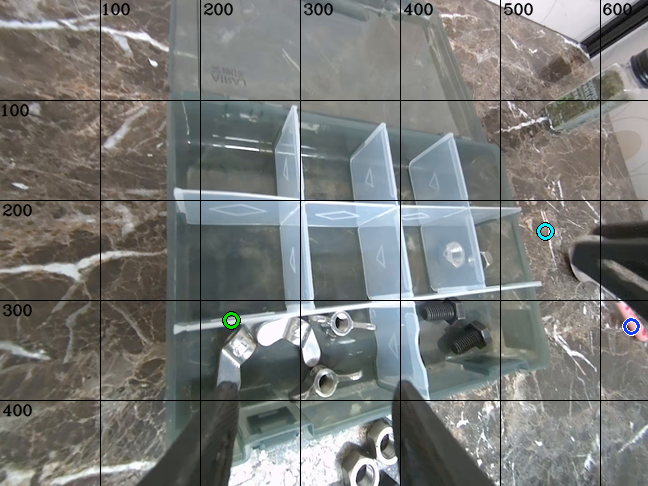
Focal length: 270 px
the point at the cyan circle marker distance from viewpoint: 36.9 cm
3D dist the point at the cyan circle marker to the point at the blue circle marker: 17.5 cm
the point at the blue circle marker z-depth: 38.6 cm
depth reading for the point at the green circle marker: 13.7 cm
